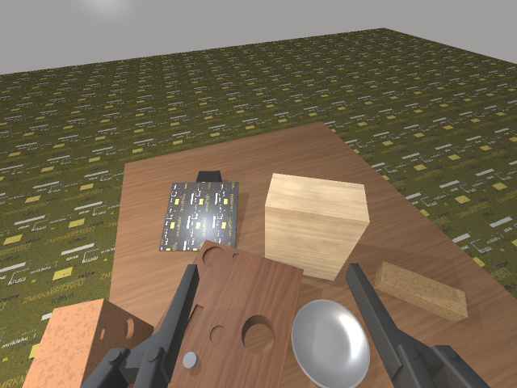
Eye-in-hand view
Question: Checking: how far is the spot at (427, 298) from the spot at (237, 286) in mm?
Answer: 341mm

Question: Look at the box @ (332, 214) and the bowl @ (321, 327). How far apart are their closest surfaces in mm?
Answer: 48mm

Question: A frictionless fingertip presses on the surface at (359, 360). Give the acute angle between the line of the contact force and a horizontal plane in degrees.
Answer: 48 deg

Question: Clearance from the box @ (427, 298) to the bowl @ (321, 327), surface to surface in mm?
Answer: 83mm

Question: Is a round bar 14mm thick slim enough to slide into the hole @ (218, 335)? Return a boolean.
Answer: true

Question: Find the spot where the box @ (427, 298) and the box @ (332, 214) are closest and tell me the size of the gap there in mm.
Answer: 79mm

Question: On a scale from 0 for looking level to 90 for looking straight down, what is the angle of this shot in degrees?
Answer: 48 deg

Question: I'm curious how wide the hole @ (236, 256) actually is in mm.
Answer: 13mm

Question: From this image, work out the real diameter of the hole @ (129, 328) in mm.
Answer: 28mm

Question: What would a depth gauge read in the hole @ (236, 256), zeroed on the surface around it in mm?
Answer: 5mm

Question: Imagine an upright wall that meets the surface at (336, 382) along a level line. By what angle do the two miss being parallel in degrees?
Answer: 46 deg

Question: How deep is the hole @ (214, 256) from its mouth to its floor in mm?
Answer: 8mm

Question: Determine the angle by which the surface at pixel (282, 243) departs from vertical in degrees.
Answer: 0 deg

